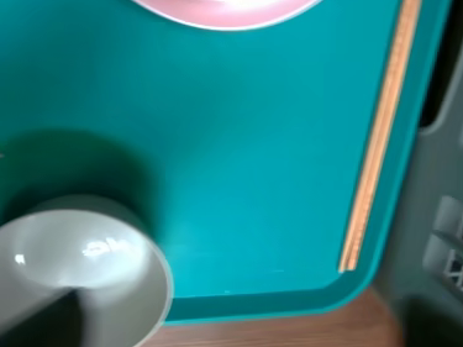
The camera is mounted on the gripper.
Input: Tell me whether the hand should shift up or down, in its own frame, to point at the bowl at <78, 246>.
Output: down
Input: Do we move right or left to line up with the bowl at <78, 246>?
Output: left
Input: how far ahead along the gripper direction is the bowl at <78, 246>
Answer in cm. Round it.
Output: 15 cm
